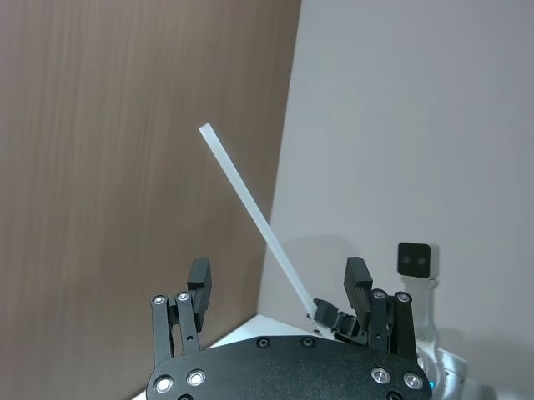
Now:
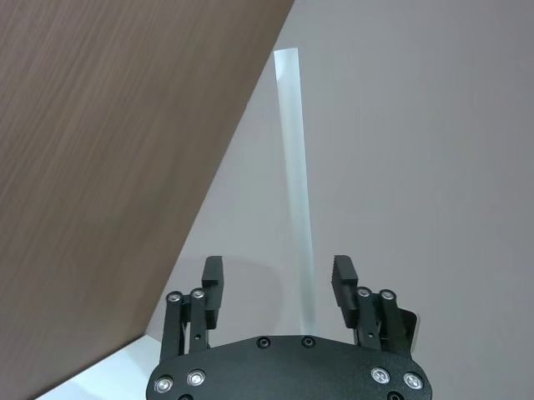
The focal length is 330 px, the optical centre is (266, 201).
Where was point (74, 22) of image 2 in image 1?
[133, 107]
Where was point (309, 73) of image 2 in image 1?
[332, 55]
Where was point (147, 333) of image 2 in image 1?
[258, 312]
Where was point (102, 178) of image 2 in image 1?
[182, 200]
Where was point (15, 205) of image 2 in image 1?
[133, 231]
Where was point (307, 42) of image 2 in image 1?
[323, 28]
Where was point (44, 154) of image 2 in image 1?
[140, 195]
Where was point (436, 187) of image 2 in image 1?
[485, 121]
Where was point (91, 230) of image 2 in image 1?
[186, 238]
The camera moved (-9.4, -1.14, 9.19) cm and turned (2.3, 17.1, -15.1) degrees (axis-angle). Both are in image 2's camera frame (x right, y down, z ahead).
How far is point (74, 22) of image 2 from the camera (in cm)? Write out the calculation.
Match in image 1: (133, 107)
Lens distortion: small
Corrected for the turn = (133, 107) rotated by (-2.3, -17.1, 15.1) degrees = (38, 55)
Parallax in x = 38 − 74 = -36 px
Pixels from centre = 38 − 266 = -228 px
Depth = (focal length × move right − pixels from centre × move ahead) ÷ parallax = (330 × (-9.4) − (-228) × 9.19) ÷ (-36) = (-3102 − (-2095.32)) ÷ (-36) = -1006.68 ÷ (-36) = 28.0 cm
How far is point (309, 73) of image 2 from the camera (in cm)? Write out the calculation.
Match in image 1: (332, 55)
Lens distortion: small
Corrected for the turn = (332, 55) rotated by (-2.3, -17.1, 15.1) degrees = (266, 83)
Parallax in x = 266 − 309 = -43 px
Pixels from centre = 266 − 266 = 0 px
Depth = (focal length × move right − pixels from centre × move ahead) ÷ parallax = (330 × (-9.4) − 0 × 9.19) ÷ (-43) = (-3102 − 0) ÷ (-43) = -3102 ÷ (-43) = 72.1 cm
